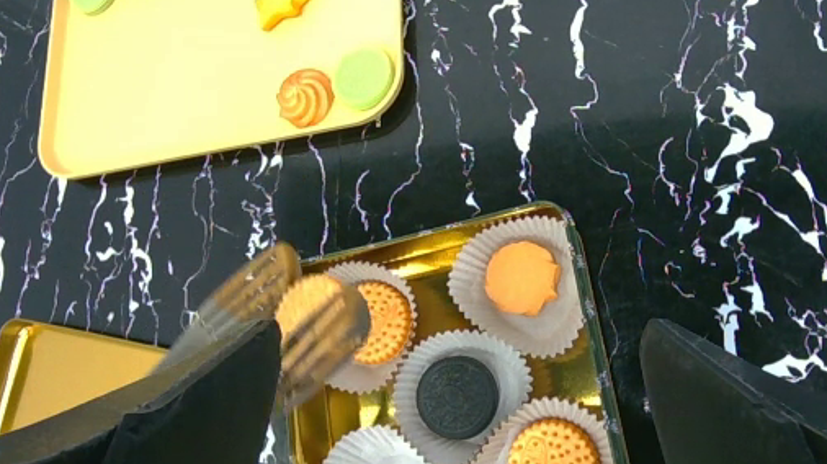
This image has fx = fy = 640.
Horizontal position check: is the gold tin located at (574, 376) right or left of the orange tray located at (167, 75) in the image? Format: JSON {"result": "right"}
does moving the orange tray located at (167, 75) to the orange cookie located at (554, 459) mean bringing it closer to the camera or farther from the camera? Format: JSON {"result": "closer"}
is a 2.1 cm opening between the fingers wide enough for the black cookie located at (456, 392)? Format: JSON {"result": false}
